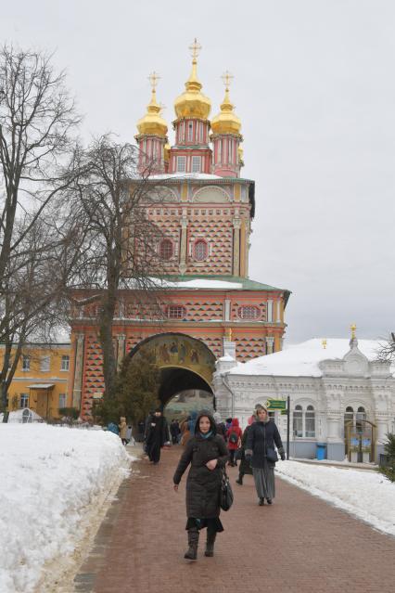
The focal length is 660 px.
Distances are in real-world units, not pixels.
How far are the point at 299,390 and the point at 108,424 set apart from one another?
769 cm

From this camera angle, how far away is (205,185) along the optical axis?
123 ft

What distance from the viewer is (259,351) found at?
110 feet

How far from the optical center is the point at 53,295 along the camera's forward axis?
18.8 metres

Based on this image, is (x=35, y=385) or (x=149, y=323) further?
(x=35, y=385)

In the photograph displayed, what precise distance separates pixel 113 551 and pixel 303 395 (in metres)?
20.2

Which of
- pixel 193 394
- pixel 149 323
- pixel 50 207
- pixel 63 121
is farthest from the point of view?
pixel 193 394

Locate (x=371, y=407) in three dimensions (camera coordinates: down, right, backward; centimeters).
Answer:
(435, 680, -2594)

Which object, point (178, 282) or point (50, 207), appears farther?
point (178, 282)

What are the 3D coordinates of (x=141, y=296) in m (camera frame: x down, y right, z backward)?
(0.00, -2.17, -25.61)

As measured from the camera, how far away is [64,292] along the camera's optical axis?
66.2 feet

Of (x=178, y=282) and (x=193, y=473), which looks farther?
(x=178, y=282)

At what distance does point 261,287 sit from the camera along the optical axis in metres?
34.6

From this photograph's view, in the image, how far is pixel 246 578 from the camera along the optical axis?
586cm

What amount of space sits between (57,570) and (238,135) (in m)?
37.3

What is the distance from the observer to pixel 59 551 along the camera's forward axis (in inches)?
249

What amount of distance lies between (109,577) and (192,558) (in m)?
0.96

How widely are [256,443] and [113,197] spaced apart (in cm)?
1605

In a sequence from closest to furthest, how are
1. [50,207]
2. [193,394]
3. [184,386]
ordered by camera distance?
[50,207] < [184,386] < [193,394]

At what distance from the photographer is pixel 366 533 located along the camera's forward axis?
8133 millimetres

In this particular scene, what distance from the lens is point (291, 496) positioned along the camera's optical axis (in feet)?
37.6

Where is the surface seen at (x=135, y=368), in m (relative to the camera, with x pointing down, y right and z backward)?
(2.87, -2.45, -26.30)

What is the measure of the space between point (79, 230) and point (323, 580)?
18310 mm
